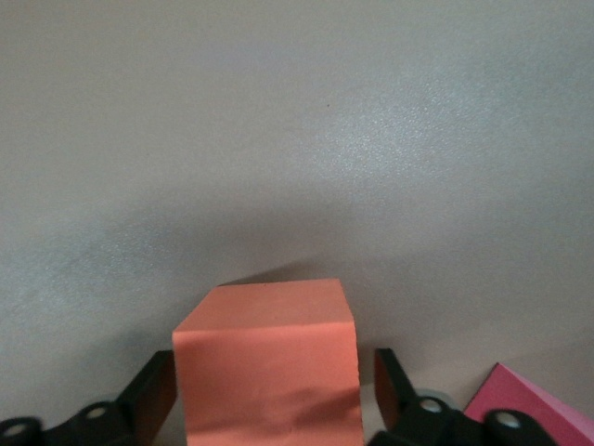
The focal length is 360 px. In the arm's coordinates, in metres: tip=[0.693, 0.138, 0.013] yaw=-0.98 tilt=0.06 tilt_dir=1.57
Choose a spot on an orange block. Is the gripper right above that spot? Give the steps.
Orange block: at (264, 350)
Where the gripper would land: (275, 355)
Error right in the picture: about 0.001 m
Error up in the picture: about 0.021 m
Picture right, in the arm's axes = (cos(yaw), sin(yaw)) = (cos(-0.98), sin(-0.98)) = (0.557, -0.830)
Picture up, in the arm's axes = (-sin(yaw), cos(yaw)) = (0.830, 0.557)
Move = error right * picture right + error up * picture up = 0.001 * (0.557, -0.830) + 0.021 * (0.830, 0.557) = (0.018, 0.011) m
Target = tip + move = (0.693, 0.138) + (0.018, 0.011) = (0.711, 0.149) m
Distance to move = sqrt(0.018^2 + 0.011^2) = 0.021 m
Lined up (within 0.02 m)? 0.021 >= 0.02, so no
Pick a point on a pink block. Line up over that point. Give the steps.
Pink block: at (504, 390)
Where the gripper would land: (275, 355)
Error right in the picture: about 0.107 m
Error up in the picture: about -0.021 m
Picture right, in the arm's axes = (cos(yaw), sin(yaw)) = (cos(-0.98), sin(-0.98)) = (0.557, -0.830)
Picture up, in the arm's axes = (-sin(yaw), cos(yaw)) = (0.830, 0.557)
Move = error right * picture right + error up * picture up = 0.107 * (0.557, -0.830) + (-0.021) * (0.830, 0.557) = (0.042, -0.101) m
Target = tip + move = (0.693, 0.138) + (0.042, -0.101) = (0.735, 0.037) m
Distance to move = sqrt(0.042^2 + (-0.101)^2) = 0.109 m
Lined up before the move (within 0.02 m)? 0.109 >= 0.02, so no
